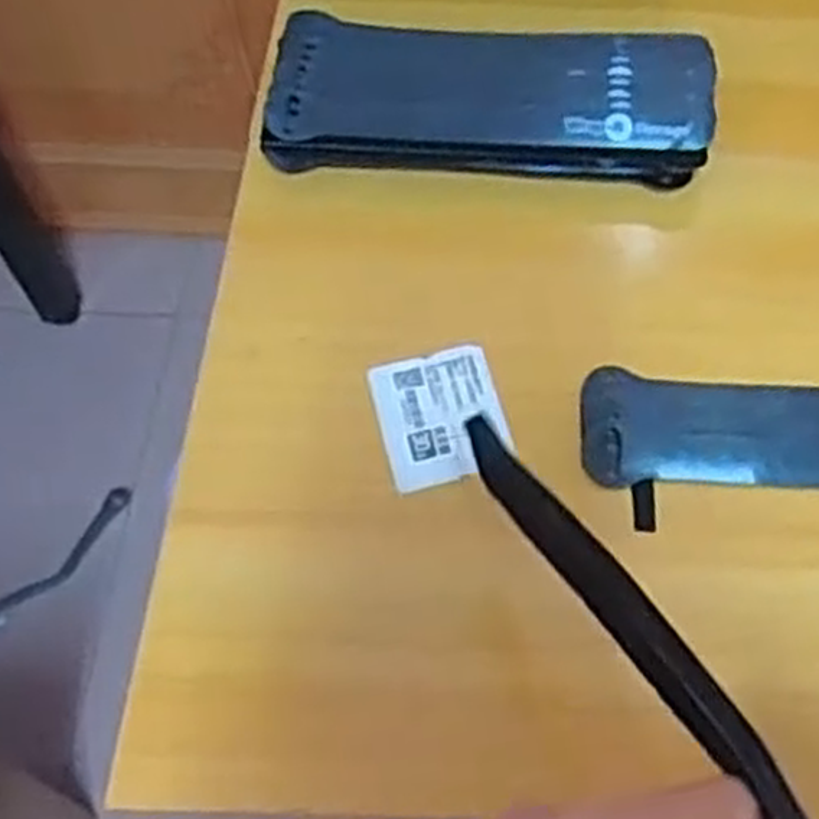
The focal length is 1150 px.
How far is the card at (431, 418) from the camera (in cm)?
47.3
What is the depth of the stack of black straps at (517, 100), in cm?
53.9
